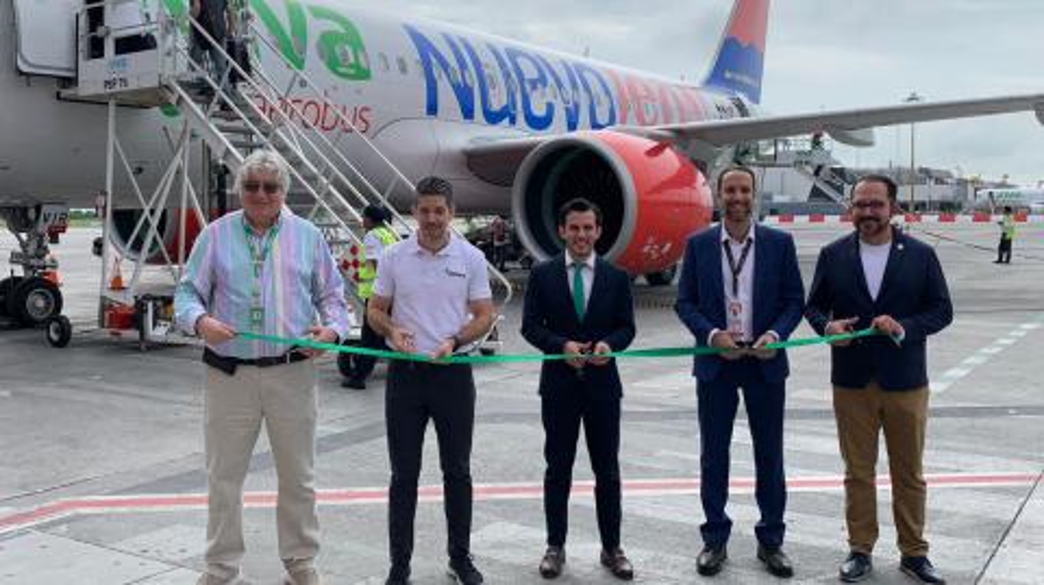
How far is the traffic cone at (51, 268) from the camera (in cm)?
1080.9
